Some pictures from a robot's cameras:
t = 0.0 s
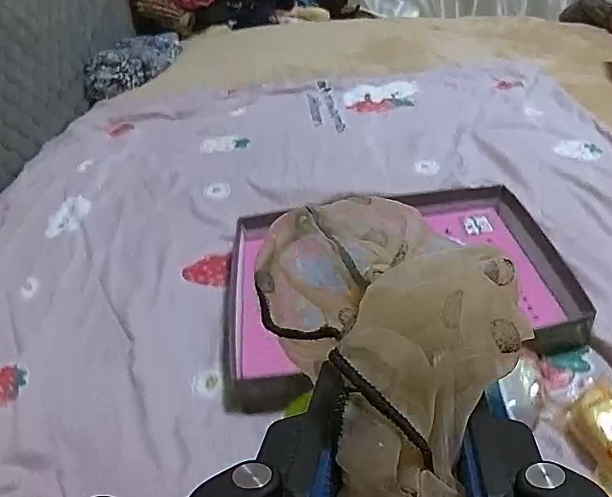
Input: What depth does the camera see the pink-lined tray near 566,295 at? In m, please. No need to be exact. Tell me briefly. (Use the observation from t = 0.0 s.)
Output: Roughly 0.43 m from the viewpoint.
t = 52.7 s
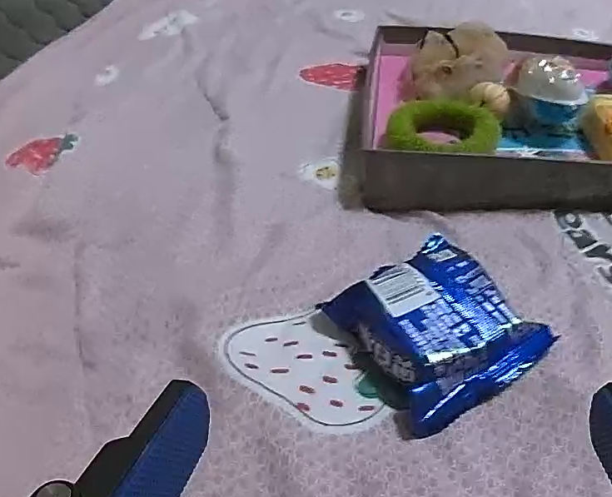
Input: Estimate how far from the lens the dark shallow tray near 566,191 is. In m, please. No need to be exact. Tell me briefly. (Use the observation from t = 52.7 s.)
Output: Roughly 0.27 m from the viewpoint.
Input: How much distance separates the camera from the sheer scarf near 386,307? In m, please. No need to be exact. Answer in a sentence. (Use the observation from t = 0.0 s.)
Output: It's roughly 0.10 m from the lens.
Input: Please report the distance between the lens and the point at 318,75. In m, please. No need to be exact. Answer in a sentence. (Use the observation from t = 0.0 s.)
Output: The depth is 1.10 m.
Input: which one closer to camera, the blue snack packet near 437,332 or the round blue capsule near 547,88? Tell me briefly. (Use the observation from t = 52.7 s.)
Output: Closer: the blue snack packet
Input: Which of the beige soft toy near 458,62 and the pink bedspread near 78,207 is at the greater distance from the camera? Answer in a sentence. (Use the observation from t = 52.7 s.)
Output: The beige soft toy is further.
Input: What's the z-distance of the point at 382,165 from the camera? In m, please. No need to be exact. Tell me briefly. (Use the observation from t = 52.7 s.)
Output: Looks like 0.28 m.
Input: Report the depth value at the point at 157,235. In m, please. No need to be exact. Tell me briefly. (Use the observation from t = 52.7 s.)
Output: Approximately 0.27 m.
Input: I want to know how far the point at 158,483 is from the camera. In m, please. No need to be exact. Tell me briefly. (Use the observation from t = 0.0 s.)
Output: Roughly 0.33 m from the viewpoint.
